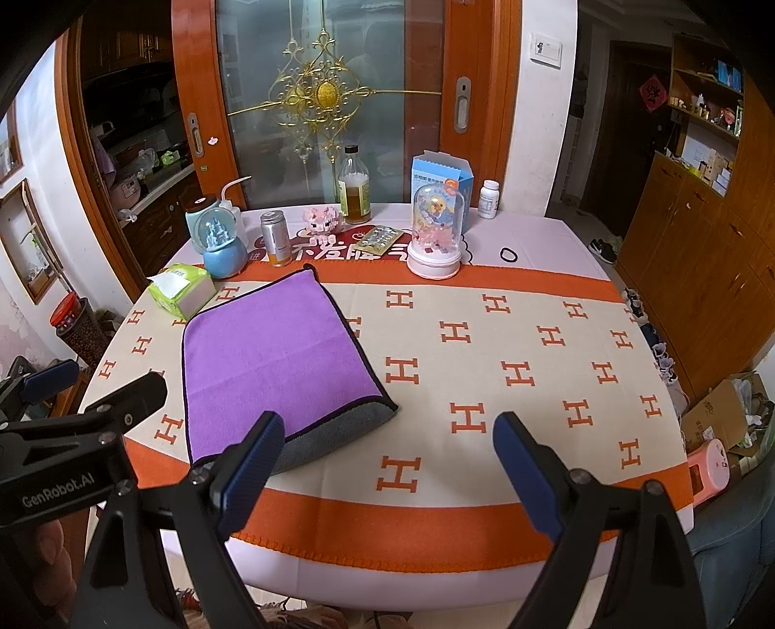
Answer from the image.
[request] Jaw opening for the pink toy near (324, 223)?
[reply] Approximately 7.7 cm.
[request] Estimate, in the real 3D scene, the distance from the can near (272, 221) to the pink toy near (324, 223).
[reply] Straight line: 12.6 cm.
